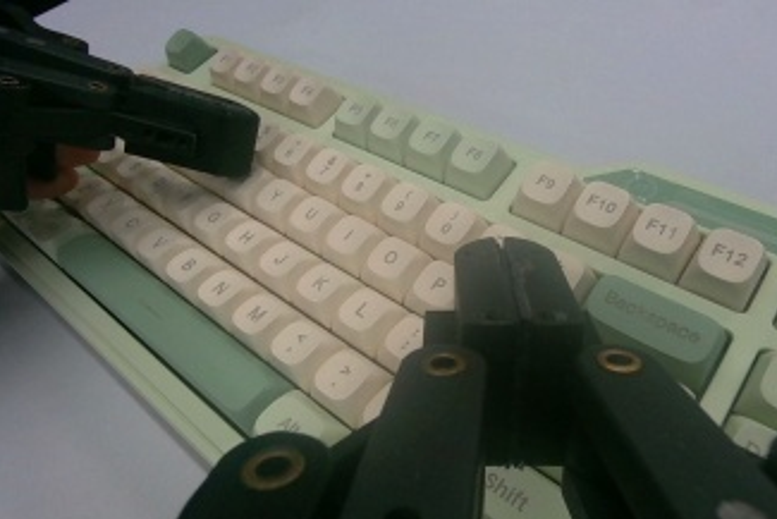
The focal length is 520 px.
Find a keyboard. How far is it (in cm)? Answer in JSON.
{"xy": [247, 290], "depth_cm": 16.7}
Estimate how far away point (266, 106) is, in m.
0.23
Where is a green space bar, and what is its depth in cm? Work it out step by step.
Position in the image: (225, 374)
Endpoints: (149, 348), (188, 303)
Span in pixels = √((188 - 149)² + (348 - 303)²) = 60 px
True span ≈ 1.8 cm
Depth = focal length · true span / span in pixels = 520 · 1.8 / 60 = 15.6 cm
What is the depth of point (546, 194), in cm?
16.1
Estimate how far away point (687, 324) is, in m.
0.13
